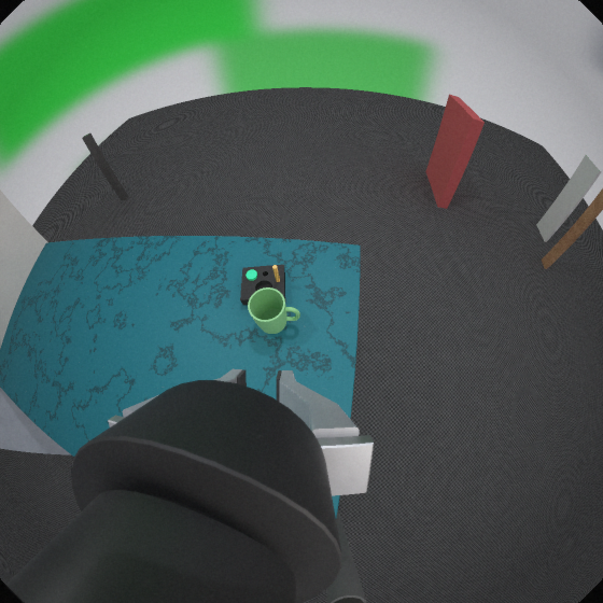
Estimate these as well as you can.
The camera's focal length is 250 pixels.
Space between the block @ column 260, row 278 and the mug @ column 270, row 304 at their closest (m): 0.010
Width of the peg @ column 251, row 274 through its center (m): 0.028
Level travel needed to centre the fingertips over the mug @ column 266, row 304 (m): 0.222
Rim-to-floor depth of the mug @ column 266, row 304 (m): 0.087
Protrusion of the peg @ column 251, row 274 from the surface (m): 0.008
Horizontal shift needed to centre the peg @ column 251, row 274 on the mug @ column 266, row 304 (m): 0.124
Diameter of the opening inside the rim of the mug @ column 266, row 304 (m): 0.072
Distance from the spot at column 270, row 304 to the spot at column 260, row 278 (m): 0.077
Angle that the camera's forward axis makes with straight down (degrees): 27
